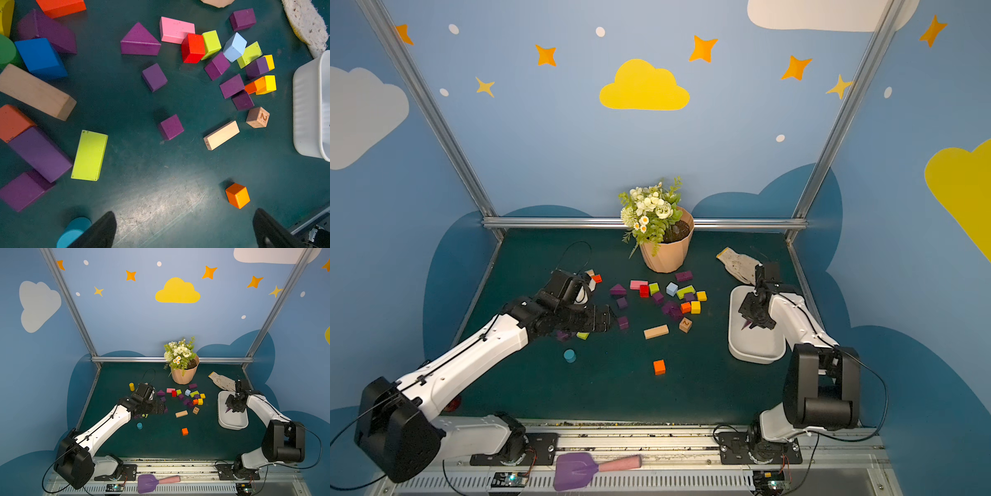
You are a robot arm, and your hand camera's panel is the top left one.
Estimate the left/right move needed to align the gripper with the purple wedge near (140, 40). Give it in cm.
left by 6.1 centimeters
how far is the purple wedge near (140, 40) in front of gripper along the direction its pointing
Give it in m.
0.167 meters
